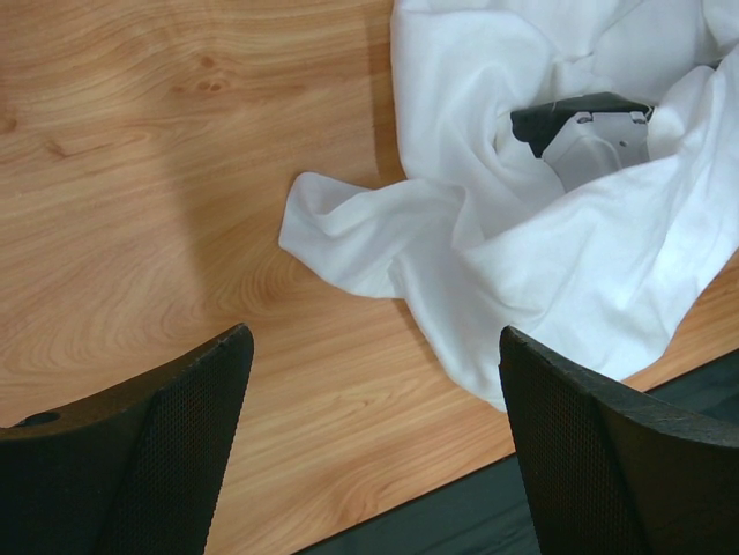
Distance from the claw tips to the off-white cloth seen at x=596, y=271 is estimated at 13.6 centimeters.
